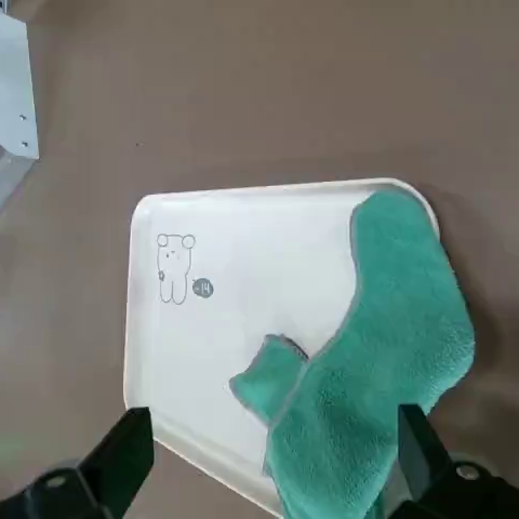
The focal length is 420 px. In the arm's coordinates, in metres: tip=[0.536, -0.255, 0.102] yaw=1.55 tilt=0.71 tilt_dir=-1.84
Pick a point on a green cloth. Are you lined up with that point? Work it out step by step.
Green cloth: at (388, 356)
Spot straight below the gripper: (376, 374)
Offset right in the image ≈ 0.007 m
Offset up in the image ≈ 0.010 m
Image right, in the arm's axes = (cos(yaw), sin(yaw)) = (cos(1.55), sin(1.55)) = (0.021, 1.000)
Image up, in the arm's axes = (-sin(yaw), cos(yaw)) = (-1.000, 0.021)
Move = offset right × image right + offset up × image up = 0.007 × (0.021, 1.000) + 0.010 × (-1.000, 0.021) = (-0.010, 0.007) m
Goal = tip + move = (0.536, -0.255) + (-0.010, 0.007) = (0.526, -0.248) m
Length of the move = √((-0.010)² + 0.007²) = 0.012 m
Lined up (within 0.02 m)? 0.012 < 0.02, so yes
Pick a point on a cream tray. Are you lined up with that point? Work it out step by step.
Cream tray: at (221, 315)
Spot straight below the gripper: (376, 374)
Offset right in the image ≈ -0.157 m
Offset up in the image ≈ 0.021 m
Image right, in the arm's axes = (cos(yaw), sin(yaw)) = (cos(1.55), sin(1.55)) = (0.021, 1.000)
Image up, in the arm's axes = (-sin(yaw), cos(yaw)) = (-1.000, 0.021)
Move = offset right × image right + offset up × image up = -0.157 × (0.021, 1.000) + 0.021 × (-1.000, 0.021) = (-0.024, -0.157) m
Goal = tip + move = (0.536, -0.255) + (-0.024, -0.157) = (0.512, -0.412) m
Length of the move = √((-0.024)² + (-0.157)²) = 0.159 m
Lined up (within 0.02 m)? 0.159 ≥ 0.02, so no
